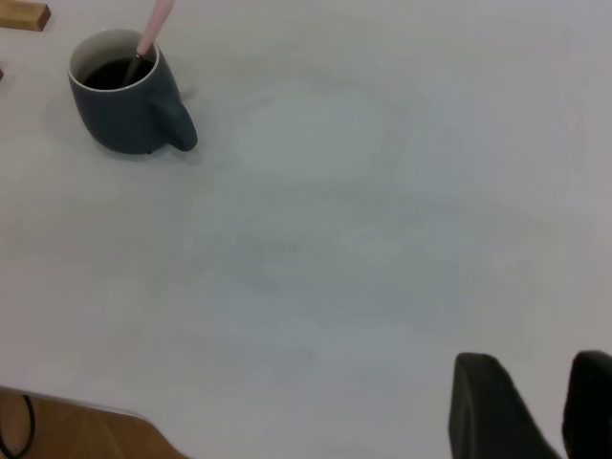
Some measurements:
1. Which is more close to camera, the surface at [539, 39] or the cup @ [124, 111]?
The cup @ [124, 111]
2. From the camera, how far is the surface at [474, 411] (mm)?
About 97 mm
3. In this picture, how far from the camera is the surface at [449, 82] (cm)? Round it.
About 64 cm
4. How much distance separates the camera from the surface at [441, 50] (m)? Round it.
About 0.67 m
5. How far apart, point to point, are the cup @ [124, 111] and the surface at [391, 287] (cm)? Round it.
About 28 cm
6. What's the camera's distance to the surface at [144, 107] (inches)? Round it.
About 21 in
